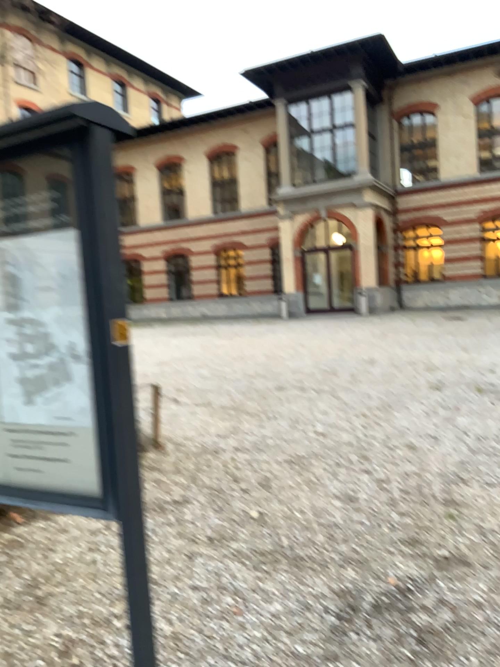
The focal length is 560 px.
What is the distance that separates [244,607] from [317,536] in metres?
0.79

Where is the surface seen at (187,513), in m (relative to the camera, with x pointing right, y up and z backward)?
(-0.40, -1.21, -3.61)

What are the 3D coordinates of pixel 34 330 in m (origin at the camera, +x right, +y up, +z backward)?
(-0.67, -0.01, -1.73)

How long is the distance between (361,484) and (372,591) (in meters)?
1.34

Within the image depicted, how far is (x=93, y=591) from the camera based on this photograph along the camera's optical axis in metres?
2.75

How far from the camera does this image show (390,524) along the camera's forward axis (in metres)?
3.37

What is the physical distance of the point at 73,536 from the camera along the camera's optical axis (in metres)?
3.37

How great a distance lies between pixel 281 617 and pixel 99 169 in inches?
80.1

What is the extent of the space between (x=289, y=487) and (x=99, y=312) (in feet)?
9.05

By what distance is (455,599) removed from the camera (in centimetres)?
258

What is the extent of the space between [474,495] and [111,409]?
2990 mm

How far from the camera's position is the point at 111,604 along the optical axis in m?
2.62

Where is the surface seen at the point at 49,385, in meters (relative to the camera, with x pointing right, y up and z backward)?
(-0.62, -0.18, -1.73)

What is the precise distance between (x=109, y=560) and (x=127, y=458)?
69.7 inches

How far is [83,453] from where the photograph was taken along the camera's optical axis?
169 centimetres

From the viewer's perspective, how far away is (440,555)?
2.98 meters

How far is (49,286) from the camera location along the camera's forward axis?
1.68m

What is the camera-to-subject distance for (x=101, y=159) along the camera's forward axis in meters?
1.59
